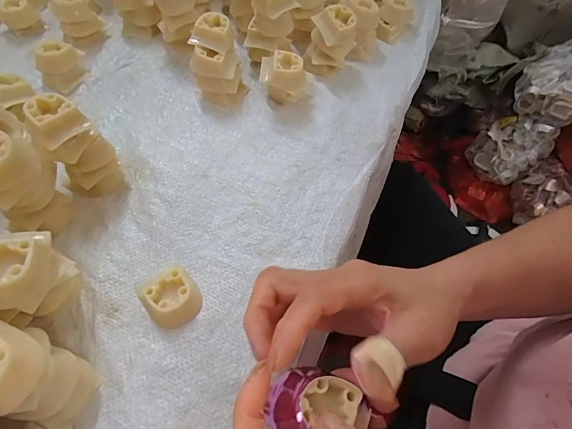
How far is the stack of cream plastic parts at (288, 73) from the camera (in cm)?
36.8
